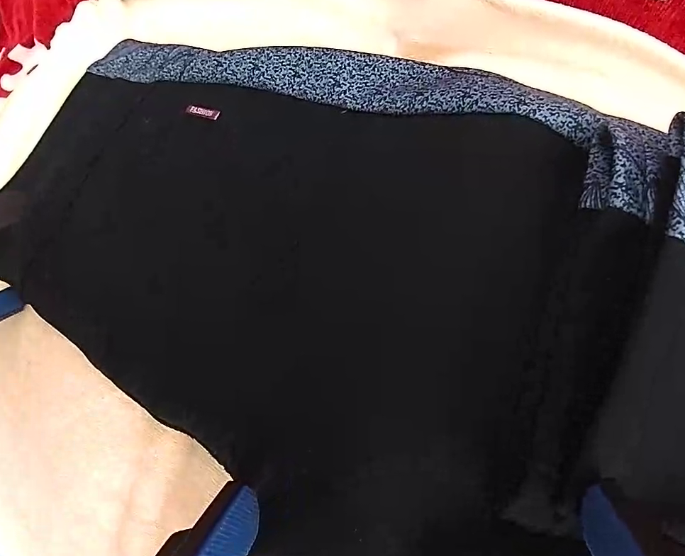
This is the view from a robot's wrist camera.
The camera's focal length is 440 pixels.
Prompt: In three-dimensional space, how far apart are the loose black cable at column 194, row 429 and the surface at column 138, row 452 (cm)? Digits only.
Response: loose black cable not found

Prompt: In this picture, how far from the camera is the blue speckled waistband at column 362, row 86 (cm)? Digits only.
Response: 18.8

